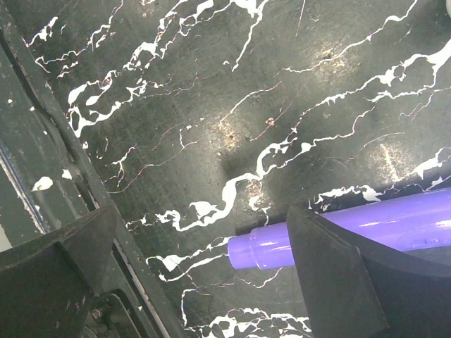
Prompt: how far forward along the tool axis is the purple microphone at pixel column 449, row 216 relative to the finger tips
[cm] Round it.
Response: About 1 centimeter along the axis.

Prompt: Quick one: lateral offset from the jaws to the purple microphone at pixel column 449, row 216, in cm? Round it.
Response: 14 centimeters to the right.

